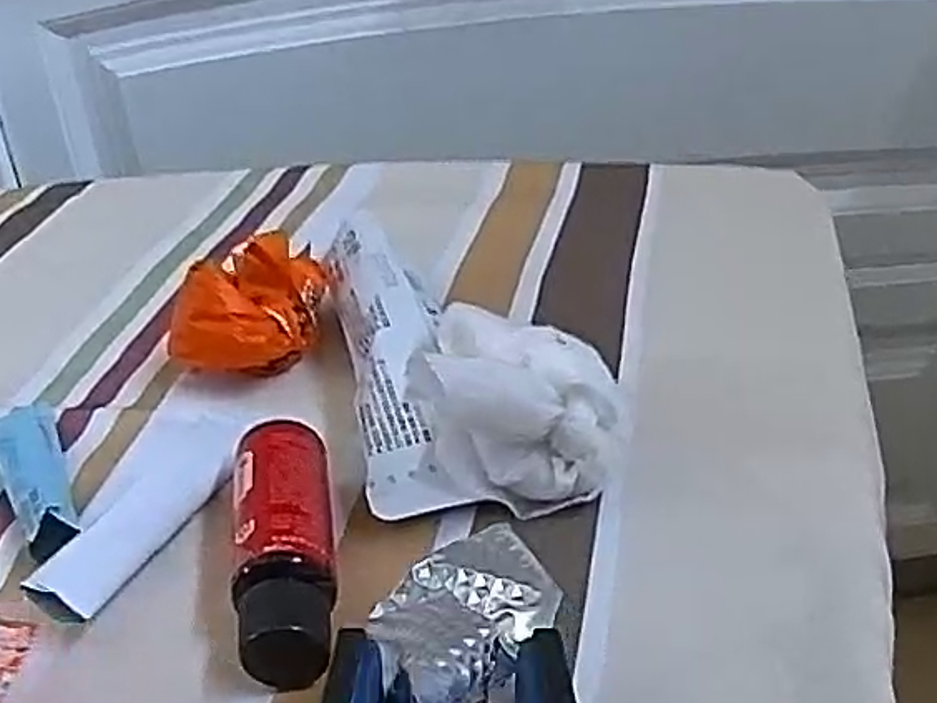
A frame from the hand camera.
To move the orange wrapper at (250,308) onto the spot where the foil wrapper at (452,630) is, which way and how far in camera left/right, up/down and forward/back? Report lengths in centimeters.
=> right 6.0, down 6.0, back 16.2
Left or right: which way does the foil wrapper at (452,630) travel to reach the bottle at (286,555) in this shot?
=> left
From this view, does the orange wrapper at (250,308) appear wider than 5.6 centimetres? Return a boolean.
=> false
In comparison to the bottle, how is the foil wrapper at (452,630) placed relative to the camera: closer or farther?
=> closer
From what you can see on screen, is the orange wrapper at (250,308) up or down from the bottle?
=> up
